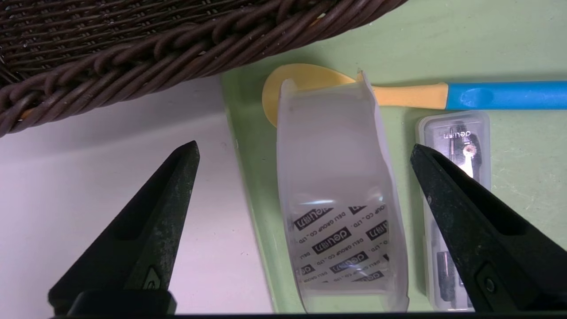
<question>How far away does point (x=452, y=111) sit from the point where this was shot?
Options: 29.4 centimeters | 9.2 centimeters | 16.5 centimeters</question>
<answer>16.5 centimeters</answer>
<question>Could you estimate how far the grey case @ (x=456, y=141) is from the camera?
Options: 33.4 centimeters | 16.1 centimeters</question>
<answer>16.1 centimeters</answer>
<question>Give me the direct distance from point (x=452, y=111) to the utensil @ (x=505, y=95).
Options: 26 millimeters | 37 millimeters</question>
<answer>26 millimeters</answer>
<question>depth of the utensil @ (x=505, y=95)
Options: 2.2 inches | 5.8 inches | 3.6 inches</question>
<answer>5.8 inches</answer>
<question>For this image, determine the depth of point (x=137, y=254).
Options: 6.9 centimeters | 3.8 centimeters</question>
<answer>6.9 centimeters</answer>
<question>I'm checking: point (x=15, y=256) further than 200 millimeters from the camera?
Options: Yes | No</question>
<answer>Yes</answer>
